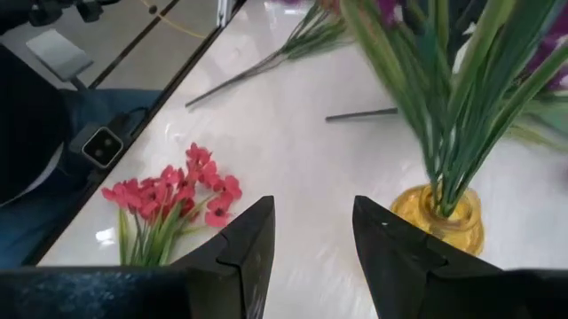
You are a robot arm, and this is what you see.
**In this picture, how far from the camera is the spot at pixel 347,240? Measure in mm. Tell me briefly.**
Its depth is about 292 millimetres.

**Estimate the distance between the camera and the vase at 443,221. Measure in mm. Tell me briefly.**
Maybe 170 millimetres.

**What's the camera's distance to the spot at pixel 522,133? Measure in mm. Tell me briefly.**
I'd estimate 324 millimetres.

